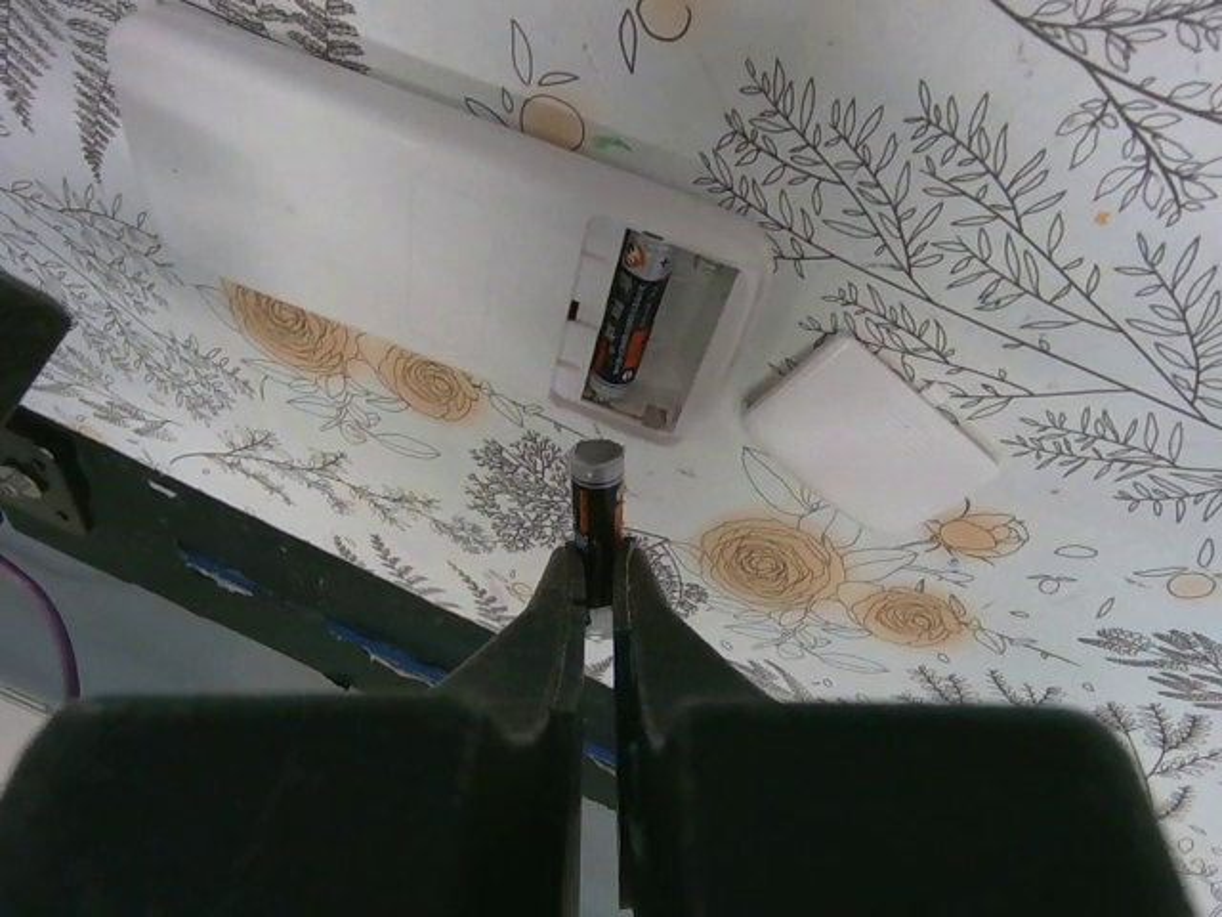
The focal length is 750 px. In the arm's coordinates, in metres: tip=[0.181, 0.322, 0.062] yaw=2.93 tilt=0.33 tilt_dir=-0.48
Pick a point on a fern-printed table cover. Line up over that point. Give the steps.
Fern-printed table cover: at (982, 180)
Going straight down, the gripper lands at: (657, 441)
Error right in the picture ≈ 0.050 m
Error up in the picture ≈ 0.065 m
Picture right, in the arm's axes = (cos(yaw), sin(yaw)) = (cos(2.93), sin(2.93)) = (-0.978, 0.210)
Picture up, in the arm's axes = (-sin(yaw), cos(yaw)) = (-0.210, -0.978)
Move = error right × picture right + error up × picture up = 0.050 × (-0.978, 0.210) + 0.065 × (-0.210, -0.978) = (-0.063, -0.053) m
Goal = tip + move = (0.181, 0.322) + (-0.063, -0.053) = (0.118, 0.269) m
Distance to move = √((-0.063)² + (-0.053)²) = 0.082 m
Lined up to begin with (within 0.02 m)? 0.082 ≥ 0.02, so no
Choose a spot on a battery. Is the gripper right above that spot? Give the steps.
Battery: at (646, 258)
Going straight down, the gripper lands at: (657, 441)
Error right in the picture ≈ -0.004 m
Error up in the picture ≈ 0.047 m
Picture right, in the arm's axes = (cos(yaw), sin(yaw)) = (cos(2.93), sin(2.93)) = (-0.978, 0.210)
Picture up, in the arm's axes = (-sin(yaw), cos(yaw)) = (-0.210, -0.978)
Move = error right × picture right + error up × picture up = -0.004 × (-0.978, 0.210) + 0.047 × (-0.210, -0.978) = (-0.006, -0.047) m
Goal = tip + move = (0.181, 0.322) + (-0.006, -0.047) = (0.175, 0.275) m
Distance to move = √((-0.006)² + (-0.047)²) = 0.047 m
Lined up (within 0.02 m)? 0.047 ≥ 0.02, so no
